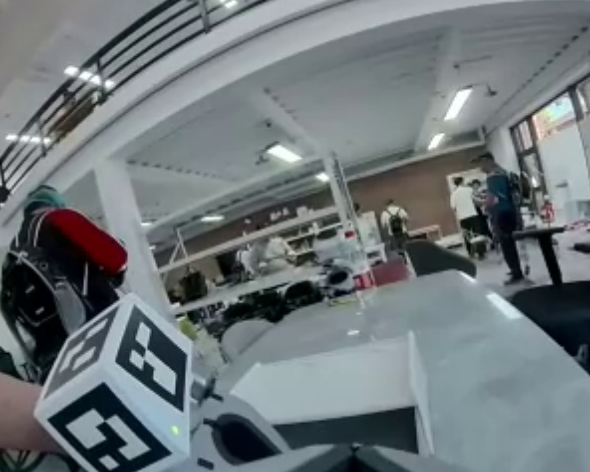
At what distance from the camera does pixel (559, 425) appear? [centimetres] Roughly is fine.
Somewhere near 18 centimetres.
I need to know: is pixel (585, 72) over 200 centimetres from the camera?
yes
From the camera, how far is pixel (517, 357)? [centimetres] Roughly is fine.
32 centimetres, roughly.
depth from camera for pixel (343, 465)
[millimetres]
Maybe 75 millimetres.
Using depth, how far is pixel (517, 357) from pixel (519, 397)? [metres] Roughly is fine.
They're about 0.09 metres apart.
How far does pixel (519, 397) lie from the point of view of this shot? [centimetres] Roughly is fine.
About 25 centimetres.
